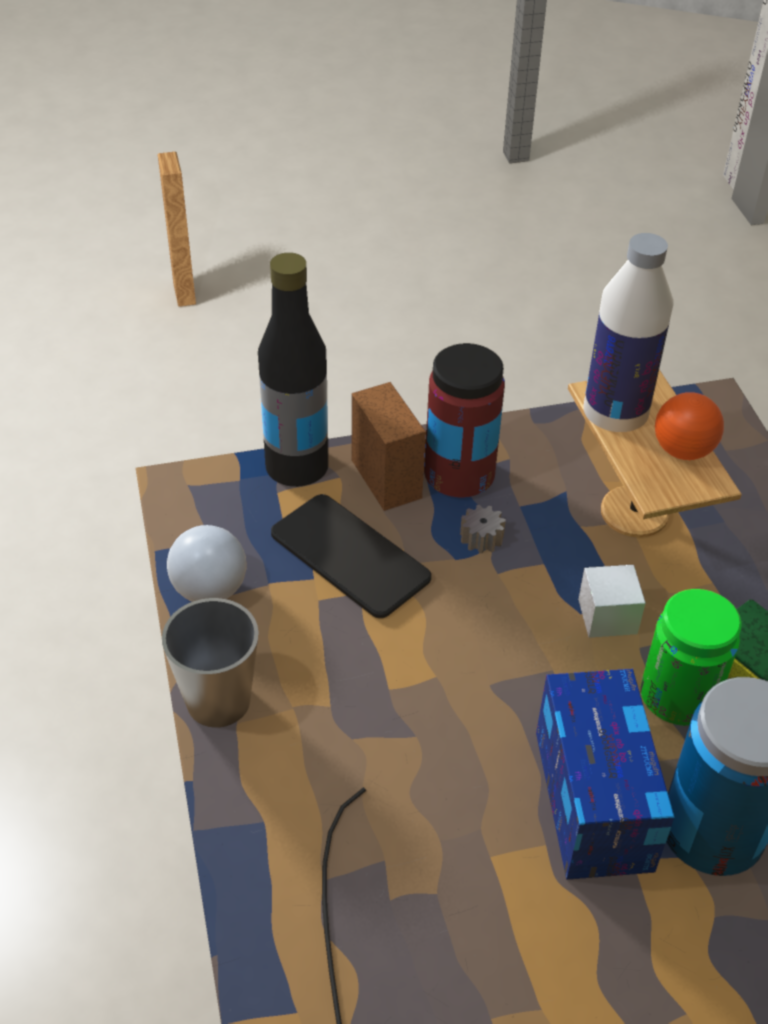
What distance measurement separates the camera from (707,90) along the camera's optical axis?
354.5 cm

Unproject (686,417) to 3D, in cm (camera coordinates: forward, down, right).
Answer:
(108.1, -7.7, 24.8)

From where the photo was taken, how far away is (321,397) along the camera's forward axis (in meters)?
1.166

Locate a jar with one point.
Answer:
(463,419)

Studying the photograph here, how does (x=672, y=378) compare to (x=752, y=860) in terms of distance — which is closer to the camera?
(x=752, y=860)

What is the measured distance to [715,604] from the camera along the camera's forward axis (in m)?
1.004

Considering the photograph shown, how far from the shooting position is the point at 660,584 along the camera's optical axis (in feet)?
3.784

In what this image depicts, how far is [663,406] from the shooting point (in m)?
1.102

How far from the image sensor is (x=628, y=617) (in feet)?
3.597

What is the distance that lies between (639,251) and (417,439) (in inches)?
10.08

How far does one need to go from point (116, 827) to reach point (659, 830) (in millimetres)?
1256

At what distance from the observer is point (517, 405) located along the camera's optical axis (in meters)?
2.663

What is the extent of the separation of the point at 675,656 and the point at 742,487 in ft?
0.987

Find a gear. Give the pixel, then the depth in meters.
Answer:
(482, 529), 1.165 meters

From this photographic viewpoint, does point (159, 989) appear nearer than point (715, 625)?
No

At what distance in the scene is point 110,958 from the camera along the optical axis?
1852 millimetres

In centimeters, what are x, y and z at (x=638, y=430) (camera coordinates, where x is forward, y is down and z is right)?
(114.5, -7.1, 22.1)

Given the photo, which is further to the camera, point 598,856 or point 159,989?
point 159,989

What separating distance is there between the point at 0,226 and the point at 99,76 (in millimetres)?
711
